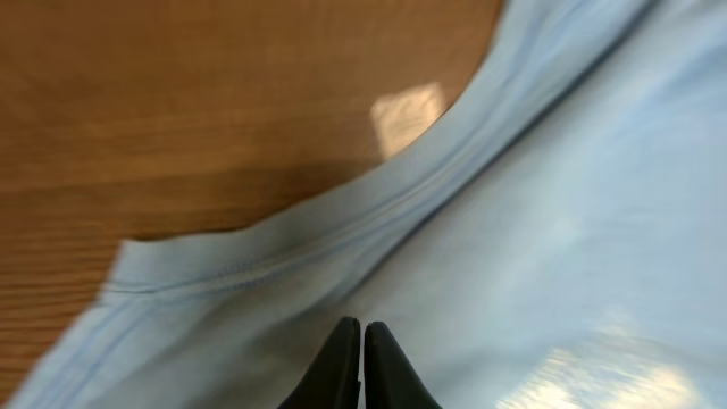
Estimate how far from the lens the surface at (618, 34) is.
15.4cm
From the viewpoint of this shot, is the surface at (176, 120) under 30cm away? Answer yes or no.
yes
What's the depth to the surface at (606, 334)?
15.0cm
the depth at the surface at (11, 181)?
14.5cm
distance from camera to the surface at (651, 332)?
15.1cm
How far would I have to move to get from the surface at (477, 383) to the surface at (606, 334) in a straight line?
5.7cm
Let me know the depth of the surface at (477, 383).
14.9cm
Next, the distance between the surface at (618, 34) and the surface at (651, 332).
12.5cm
